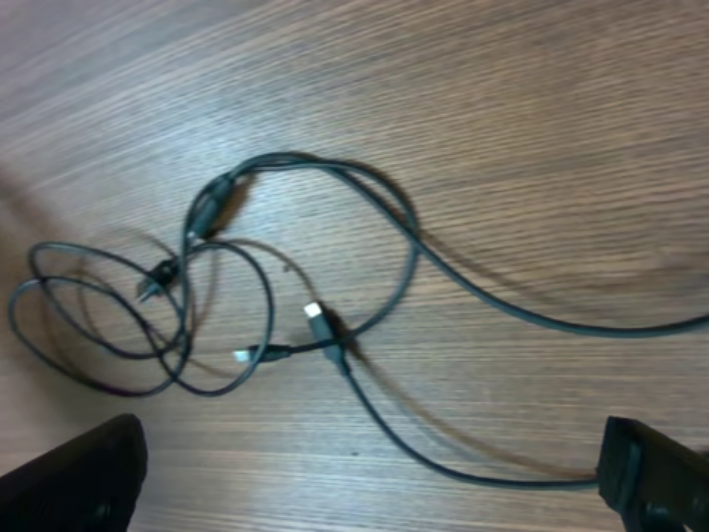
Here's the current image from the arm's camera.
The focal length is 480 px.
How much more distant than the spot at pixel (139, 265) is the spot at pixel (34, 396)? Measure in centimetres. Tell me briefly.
Approximately 7.4 centimeters.
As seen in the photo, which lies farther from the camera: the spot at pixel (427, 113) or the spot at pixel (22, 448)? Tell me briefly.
The spot at pixel (22, 448) is further.
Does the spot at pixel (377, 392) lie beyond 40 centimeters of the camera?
no
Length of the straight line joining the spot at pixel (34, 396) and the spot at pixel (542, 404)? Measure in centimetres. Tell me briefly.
36.0 centimeters
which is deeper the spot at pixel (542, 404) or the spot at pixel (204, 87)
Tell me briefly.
The spot at pixel (204, 87) lies farther out.
